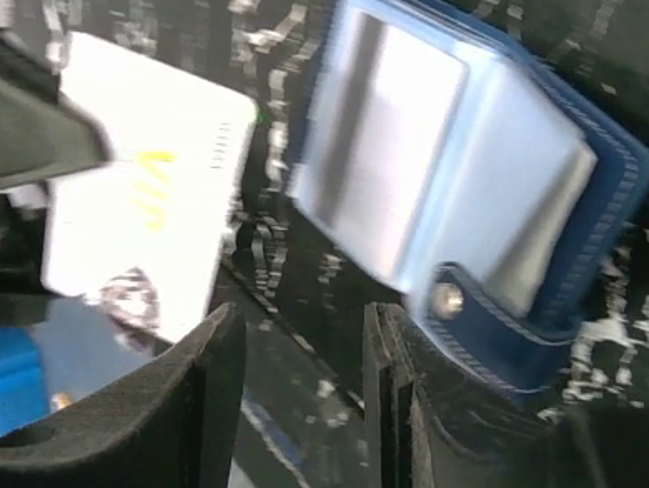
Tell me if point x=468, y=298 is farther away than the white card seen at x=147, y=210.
No.
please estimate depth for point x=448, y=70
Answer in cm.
It's about 20.4 centimeters away.
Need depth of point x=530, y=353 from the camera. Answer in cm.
Depth: 15.5 centimeters.
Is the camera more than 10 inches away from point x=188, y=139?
No.
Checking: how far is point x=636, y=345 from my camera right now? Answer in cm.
I'd estimate 18.8 centimeters.
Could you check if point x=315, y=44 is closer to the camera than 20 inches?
Yes.
